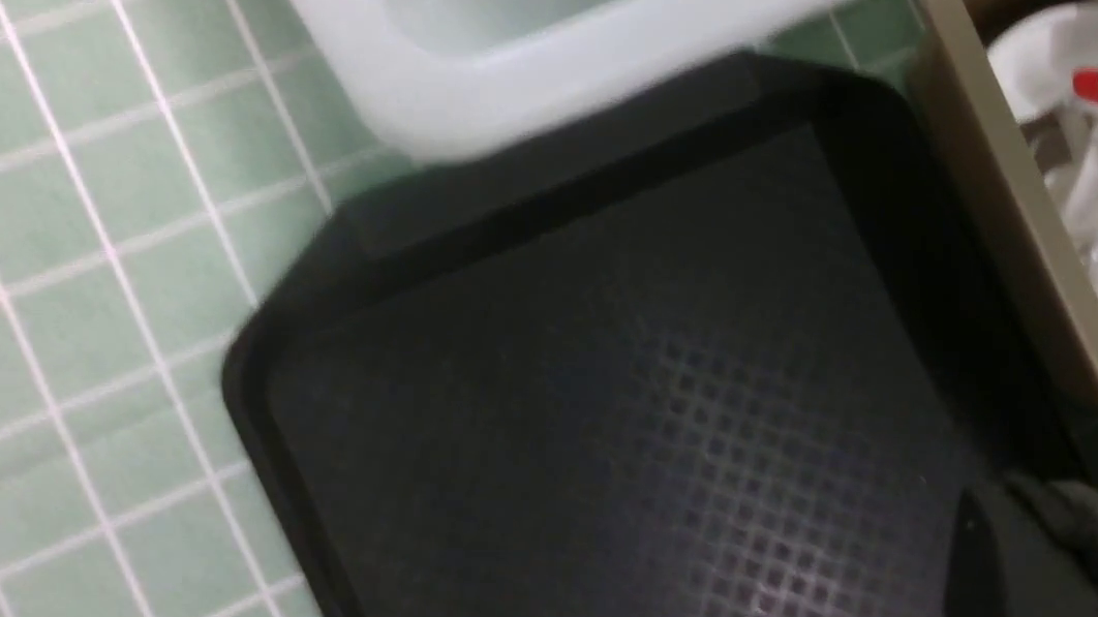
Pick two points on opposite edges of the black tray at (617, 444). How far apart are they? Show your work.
True span ≈ 30.8 cm
Edges: (301, 561), (1002, 298)
Apparent span = √((1002 − 301)² + (561 − 298)²) = 749 px
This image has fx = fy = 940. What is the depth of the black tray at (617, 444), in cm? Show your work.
Depth = focal length × true span ÷ apparent span = 940 × 30.8 ÷ 749 = 38.7 cm
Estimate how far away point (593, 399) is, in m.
0.382
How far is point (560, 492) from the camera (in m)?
0.375
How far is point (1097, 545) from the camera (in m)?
0.094
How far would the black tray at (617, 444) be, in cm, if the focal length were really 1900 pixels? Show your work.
Depth = focal length × true span ÷ apparent span = 1900 × 30.8 ÷ 749 = 78.1 cm
